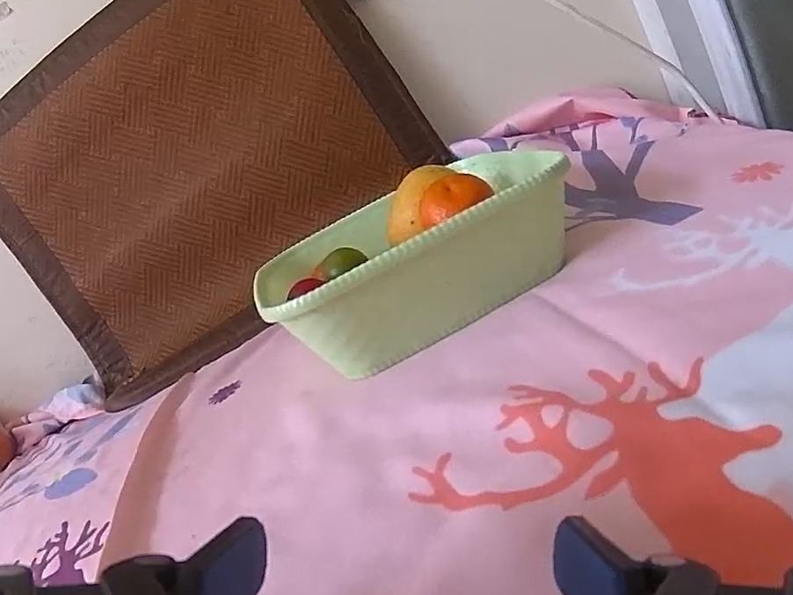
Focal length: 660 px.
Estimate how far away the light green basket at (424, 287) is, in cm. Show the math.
True size ≈ 15.0 cm
Opposite edges: (290, 332), (564, 187)
Size in pixels = sqrt((564 - 290)^2 + (332 - 187)^2) = 310 px
Depth = focal length * true size / size in pixels = 660 * 15.0 / 310 = 31.9 cm
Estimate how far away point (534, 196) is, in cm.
30.1
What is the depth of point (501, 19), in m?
0.556
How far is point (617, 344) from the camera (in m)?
0.246
